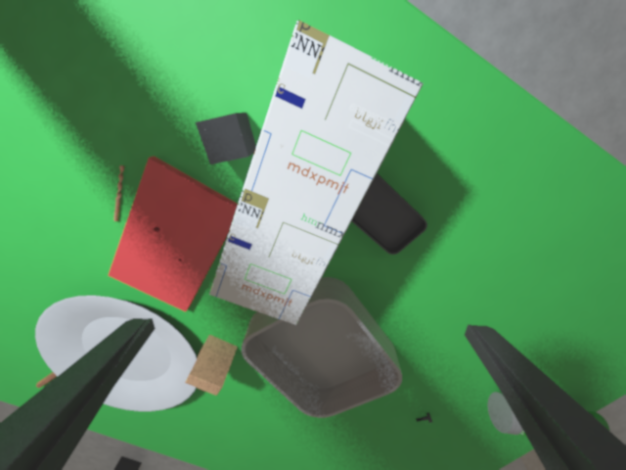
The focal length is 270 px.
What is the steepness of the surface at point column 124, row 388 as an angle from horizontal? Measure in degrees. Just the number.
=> 21
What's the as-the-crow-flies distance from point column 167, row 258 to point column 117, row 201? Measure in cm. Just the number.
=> 7
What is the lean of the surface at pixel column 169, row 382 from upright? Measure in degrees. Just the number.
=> 69
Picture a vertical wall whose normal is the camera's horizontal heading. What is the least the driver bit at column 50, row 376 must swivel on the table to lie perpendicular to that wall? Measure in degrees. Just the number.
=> 49
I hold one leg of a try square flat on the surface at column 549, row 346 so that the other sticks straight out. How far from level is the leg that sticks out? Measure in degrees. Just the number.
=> 90
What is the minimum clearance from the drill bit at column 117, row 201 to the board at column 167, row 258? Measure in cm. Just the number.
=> 1
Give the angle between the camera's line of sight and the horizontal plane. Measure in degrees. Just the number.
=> 65
